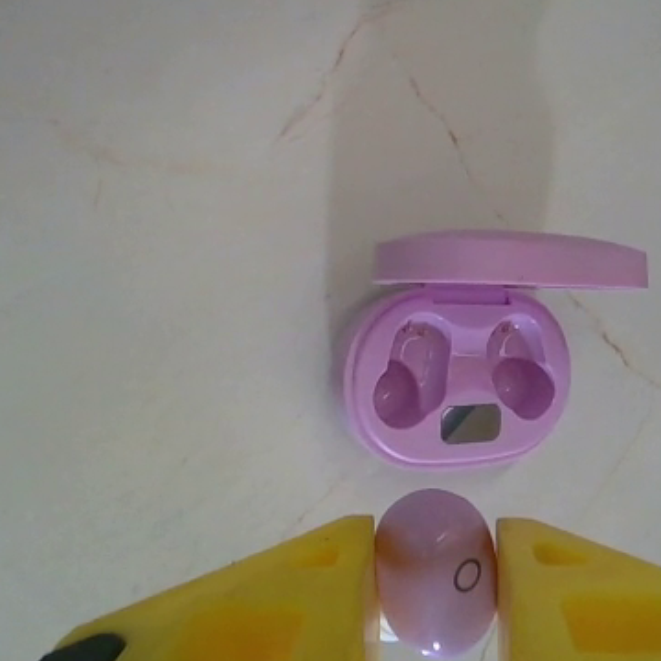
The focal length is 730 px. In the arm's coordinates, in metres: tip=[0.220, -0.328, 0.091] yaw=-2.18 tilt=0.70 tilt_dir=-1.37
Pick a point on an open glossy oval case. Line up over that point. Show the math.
Open glossy oval case: pixel (458, 380)
Going straight down, the gripper lands at: (437, 555)
Error right in the picture ≈ 0.038 m
Error up in the picture ≈ 0.017 m
Picture right, in the arm's axes = (cos(yaw), sin(yaw)) = (cos(-2.18), sin(-2.18)) = (-0.572, -0.820)
Picture up, in the arm's axes = (-sin(yaw), cos(yaw)) = (0.820, -0.572)
Move = error right * picture right + error up * picture up = 0.038 * (-0.572, -0.820) + 0.017 * (0.820, -0.572) = (-0.008, -0.041) m
Target = tip + move = (0.220, -0.328) + (-0.008, -0.041) = (0.212, -0.369) m
Length of the move = sqrt((-0.008)^2 + (-0.041)^2) = 0.042 m
Lined up already (within 0.02 m)? 0.042 >= 0.02, so no
